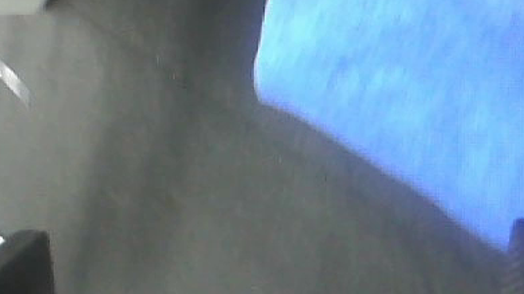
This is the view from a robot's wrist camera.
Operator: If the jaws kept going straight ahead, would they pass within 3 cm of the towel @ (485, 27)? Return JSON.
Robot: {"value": false}
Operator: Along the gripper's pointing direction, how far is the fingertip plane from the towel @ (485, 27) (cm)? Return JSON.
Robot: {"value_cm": 10.6}
